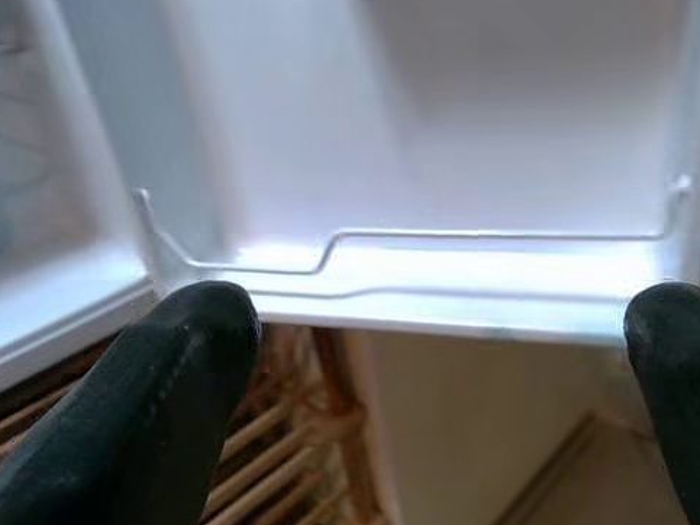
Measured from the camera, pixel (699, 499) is 3.0 inches away.
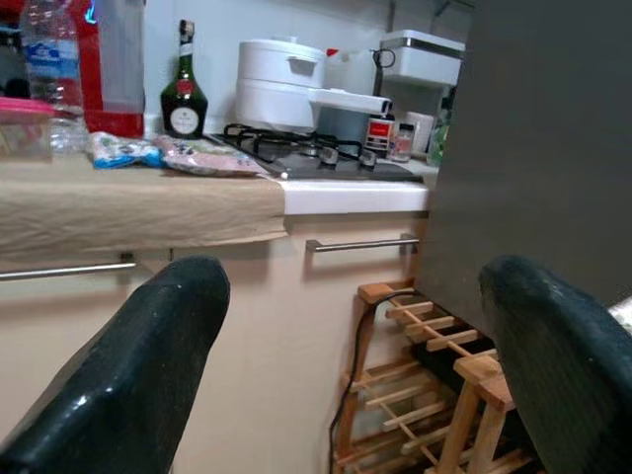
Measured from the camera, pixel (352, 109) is 31.9 inches away.
